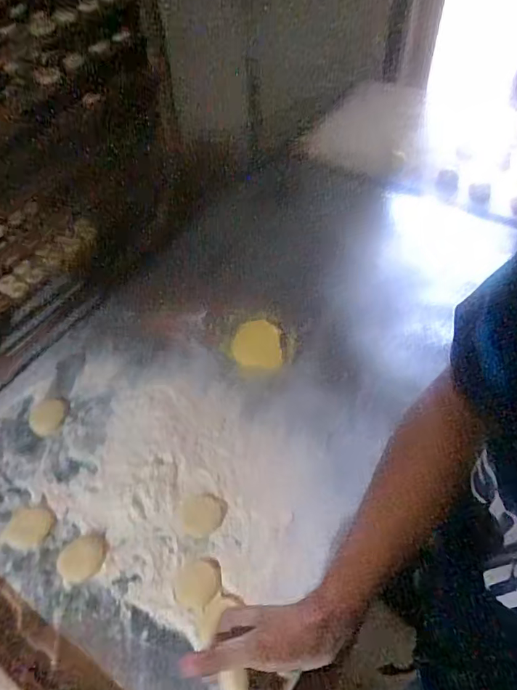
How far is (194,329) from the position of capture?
862 millimetres

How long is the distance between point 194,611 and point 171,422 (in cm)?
27.3

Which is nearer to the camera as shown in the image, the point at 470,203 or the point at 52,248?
the point at 52,248

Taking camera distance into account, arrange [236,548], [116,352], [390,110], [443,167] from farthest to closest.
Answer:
[390,110] > [443,167] > [116,352] > [236,548]

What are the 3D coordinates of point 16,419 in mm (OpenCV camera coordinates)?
(-411, 126, 799)

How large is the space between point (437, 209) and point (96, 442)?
912mm

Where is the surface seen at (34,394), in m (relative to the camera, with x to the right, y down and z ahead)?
(-0.391, 0.086, 0.822)

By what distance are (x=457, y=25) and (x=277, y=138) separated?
621 mm

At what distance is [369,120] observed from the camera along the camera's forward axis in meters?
1.442

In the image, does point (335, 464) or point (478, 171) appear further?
point (478, 171)

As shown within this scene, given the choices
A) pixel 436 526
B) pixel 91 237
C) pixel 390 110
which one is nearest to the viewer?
pixel 436 526

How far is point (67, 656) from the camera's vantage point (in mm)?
593

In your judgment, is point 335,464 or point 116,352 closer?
point 335,464

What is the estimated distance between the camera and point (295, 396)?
79.8 centimetres

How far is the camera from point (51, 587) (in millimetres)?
645

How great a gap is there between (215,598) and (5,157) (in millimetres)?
618

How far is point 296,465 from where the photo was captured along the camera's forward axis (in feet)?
2.380

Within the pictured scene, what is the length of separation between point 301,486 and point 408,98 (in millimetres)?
1335

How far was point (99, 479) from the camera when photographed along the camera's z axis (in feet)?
2.375

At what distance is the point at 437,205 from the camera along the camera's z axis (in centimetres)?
111.8

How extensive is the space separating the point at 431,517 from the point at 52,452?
593mm

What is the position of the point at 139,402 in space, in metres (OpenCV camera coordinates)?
(-0.202, 0.097, 0.801)

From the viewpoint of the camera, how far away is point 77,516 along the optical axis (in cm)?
69.0
